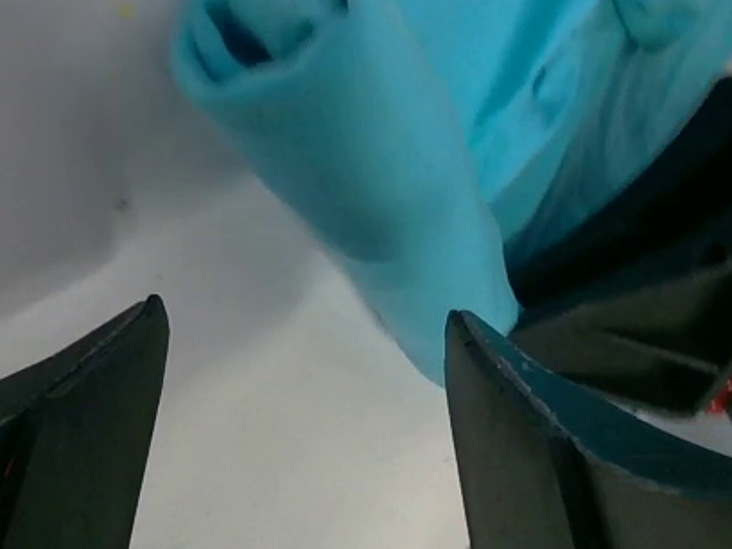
**Is the spot at (375, 85) nearer to the point the photo was taken from than the spot at (436, 406)? Yes or no?**
Yes

**Which object has the greater depth, the spot at (424, 392) or the spot at (160, 156)?**
The spot at (424, 392)

**Does the spot at (630, 478) appear deeper in the image than the spot at (661, 277)? Yes or no?**
No

**How far does the camera sit from the spot at (363, 361) in centimeters?**
24.3 cm

**Distance between the spot at (436, 406) and the spot at (160, 156) please
(Unit: centimeters)**
17.1 cm

